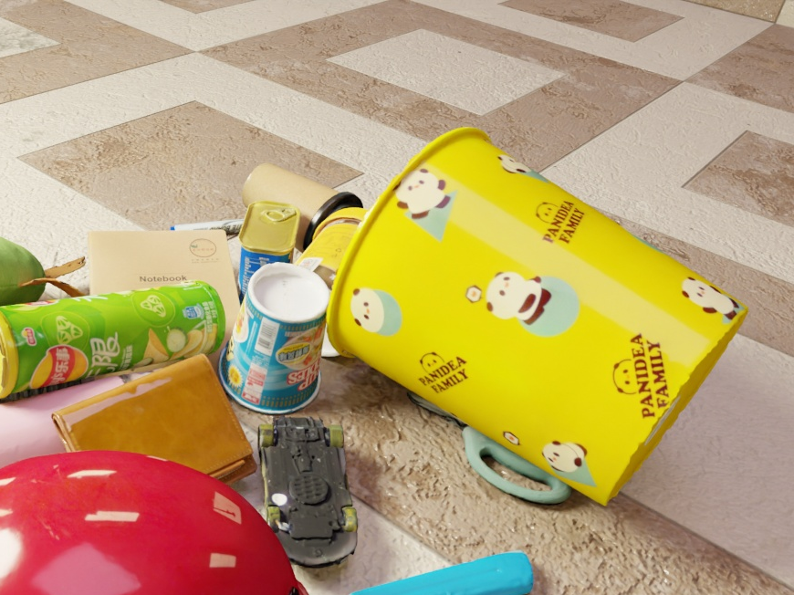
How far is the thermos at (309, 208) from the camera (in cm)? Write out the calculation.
Opposite edges: (242, 192), (362, 207)
Real span parallel to the image plane ~ 13.9 cm
Span in the image = sqrt((362 - 242)**2 + (207 - 192)**2) = 121 px
Focal length ~ 840 px
Depth = focal length * real span / span in the image = 840 * 13.9 / 121 = 96.5 cm
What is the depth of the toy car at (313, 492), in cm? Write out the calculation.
Opposite edges: (294, 416), (319, 567)
Real span parallel to the image plane ~ 11.9 cm
Span in the image = sqrt((319 - 294)**2 + (567 - 416)**2) = 153 px
Depth = focal length * real span / span in the image = 840 * 11.9 / 153 = 65.3 cm
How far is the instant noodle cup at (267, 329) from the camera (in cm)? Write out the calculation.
Opposite edges: (273, 262), (273, 415)
Real span parallel to the image plane ~ 13.5 cm
Span in the image = 415 - 262 = 153 px
Depth = focal length * real span / span in the image = 840 * 13.5 / 153 = 74.1 cm
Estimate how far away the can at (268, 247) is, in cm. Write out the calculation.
Opposite edges: (261, 201), (243, 297)
Real span parallel to the image plane ~ 10.3 cm
Span in the image = sqrt((261 - 243)**2 + (297 - 201)**2) = 98 px
Depth = focal length * real span / span in the image = 840 * 10.3 / 98 = 88.3 cm
